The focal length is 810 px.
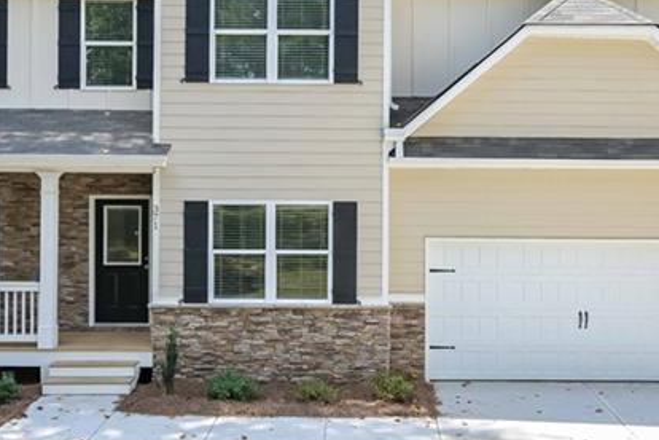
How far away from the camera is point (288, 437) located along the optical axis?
31.8 feet

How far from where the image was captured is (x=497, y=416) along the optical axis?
1060 centimetres

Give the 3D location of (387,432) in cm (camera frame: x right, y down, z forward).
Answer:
(66, 241, 992)

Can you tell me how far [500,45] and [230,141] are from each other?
164 inches

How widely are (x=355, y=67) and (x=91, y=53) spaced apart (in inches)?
167

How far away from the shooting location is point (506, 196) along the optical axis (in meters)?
11.8

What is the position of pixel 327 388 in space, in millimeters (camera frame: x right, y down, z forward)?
(-51, 2183, 11270)

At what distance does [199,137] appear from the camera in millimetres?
11546

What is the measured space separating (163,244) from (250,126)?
2.08 metres

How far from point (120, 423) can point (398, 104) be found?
20.0 feet

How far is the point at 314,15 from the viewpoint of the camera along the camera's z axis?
11.5 m

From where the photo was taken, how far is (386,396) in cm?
1121

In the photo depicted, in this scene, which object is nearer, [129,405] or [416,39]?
[129,405]

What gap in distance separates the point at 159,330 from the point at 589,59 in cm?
734

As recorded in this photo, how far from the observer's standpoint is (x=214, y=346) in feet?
38.4

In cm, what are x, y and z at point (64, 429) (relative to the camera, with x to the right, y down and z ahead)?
(-314, 242, 992)

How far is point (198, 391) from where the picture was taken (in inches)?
449

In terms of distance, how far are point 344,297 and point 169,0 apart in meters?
4.93

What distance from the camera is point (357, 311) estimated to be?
1176cm
